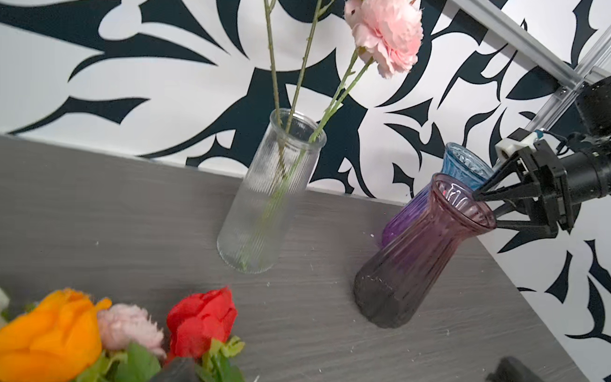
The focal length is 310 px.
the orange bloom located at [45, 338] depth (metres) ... 0.23
